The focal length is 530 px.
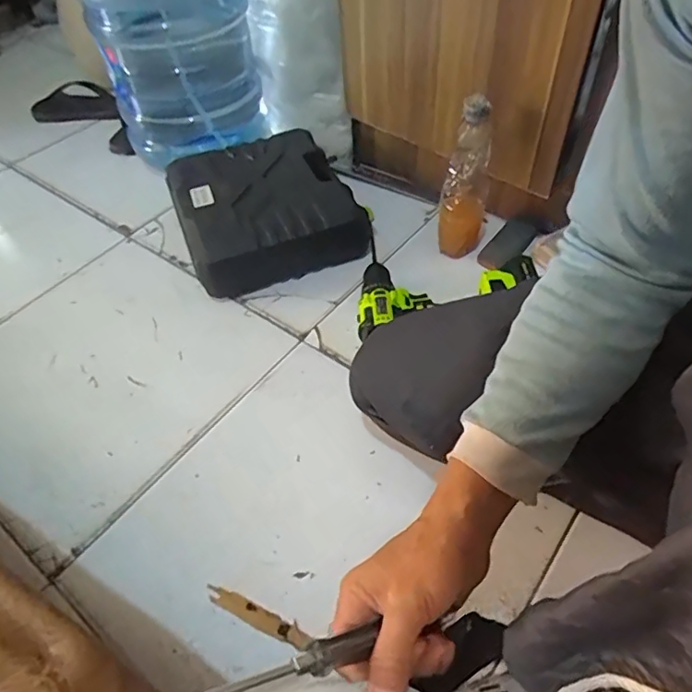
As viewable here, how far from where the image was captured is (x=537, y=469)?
39.3 cm

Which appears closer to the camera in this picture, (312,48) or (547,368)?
(547,368)

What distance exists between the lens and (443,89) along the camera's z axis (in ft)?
2.497

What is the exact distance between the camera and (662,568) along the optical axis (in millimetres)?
163

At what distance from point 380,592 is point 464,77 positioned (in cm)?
65.6

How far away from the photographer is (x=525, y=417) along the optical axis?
38.5 centimetres

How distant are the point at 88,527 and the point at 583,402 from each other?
521mm

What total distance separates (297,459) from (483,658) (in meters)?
0.274

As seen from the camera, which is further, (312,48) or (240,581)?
(312,48)

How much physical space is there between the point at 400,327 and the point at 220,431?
261 millimetres

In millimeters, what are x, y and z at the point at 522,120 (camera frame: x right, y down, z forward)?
(230, -294, 693)

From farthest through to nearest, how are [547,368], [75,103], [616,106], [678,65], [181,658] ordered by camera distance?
[75,103], [181,658], [547,368], [616,106], [678,65]

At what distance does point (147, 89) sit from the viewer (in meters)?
0.874

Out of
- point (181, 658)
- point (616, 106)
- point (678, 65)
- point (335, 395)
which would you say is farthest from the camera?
point (335, 395)

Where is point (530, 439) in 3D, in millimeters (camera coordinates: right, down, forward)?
(133, 68, 384)

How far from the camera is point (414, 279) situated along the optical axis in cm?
83.5

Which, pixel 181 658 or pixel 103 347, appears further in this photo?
pixel 103 347

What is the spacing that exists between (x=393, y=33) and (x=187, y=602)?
780mm

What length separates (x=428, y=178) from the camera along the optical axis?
901mm

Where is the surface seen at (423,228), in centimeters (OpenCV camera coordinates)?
(12.6, -19.2, 86.9)

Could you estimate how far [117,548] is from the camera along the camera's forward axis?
1.869 feet

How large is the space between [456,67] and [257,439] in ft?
1.838

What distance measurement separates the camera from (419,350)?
20.67 inches
